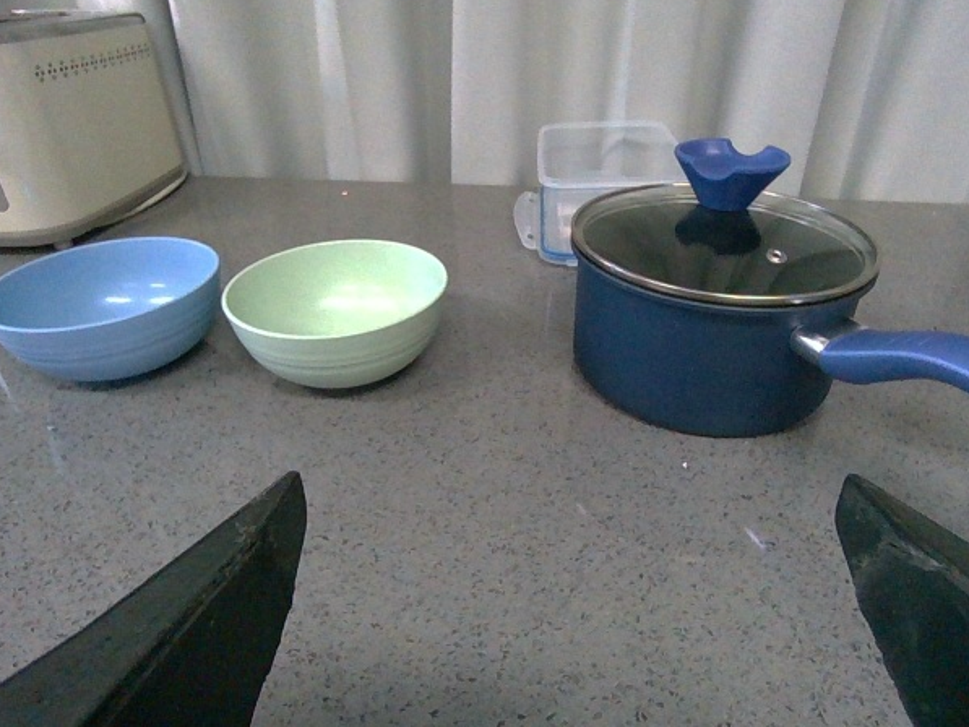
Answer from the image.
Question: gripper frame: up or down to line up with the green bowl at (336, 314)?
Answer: down

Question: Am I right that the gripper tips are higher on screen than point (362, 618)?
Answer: yes

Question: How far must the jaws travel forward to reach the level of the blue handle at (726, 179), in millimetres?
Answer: roughly 259 mm

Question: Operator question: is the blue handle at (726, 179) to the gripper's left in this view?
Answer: no

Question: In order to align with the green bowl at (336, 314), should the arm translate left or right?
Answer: left

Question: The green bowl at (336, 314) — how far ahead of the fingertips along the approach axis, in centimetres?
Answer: roughly 31.7 cm

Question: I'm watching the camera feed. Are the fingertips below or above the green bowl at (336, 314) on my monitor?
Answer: below

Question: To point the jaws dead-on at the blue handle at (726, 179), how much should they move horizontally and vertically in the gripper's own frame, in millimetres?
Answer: 106 mm to the right, then 24 mm down

